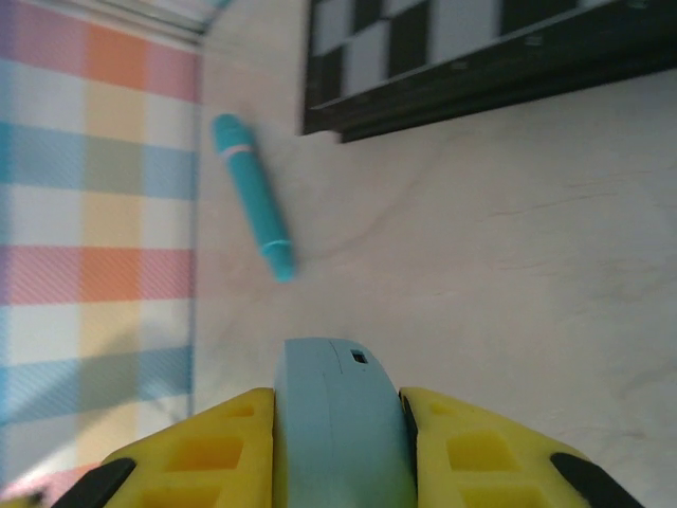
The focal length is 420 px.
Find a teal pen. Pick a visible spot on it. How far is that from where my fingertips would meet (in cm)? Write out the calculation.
Where the fingertips would meet: pixel (340, 412), depth ≈ 9.3 cm
Teal pen: pixel (234, 140), depth ≈ 48.2 cm
Ahead = object depth − fingertip depth = 48.2 − 9.3 = 38.9 cm
Right of the fingertips ≈ -11.7 cm
Down from the fingertips ≈ -16.9 cm
Straight-line distance = √(ahead² + right² + down²) = √(38.9² + (-11.7)² + (-16.9)²) = 44.0 cm
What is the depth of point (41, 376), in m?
0.619
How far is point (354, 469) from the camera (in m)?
0.070
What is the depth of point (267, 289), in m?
0.476
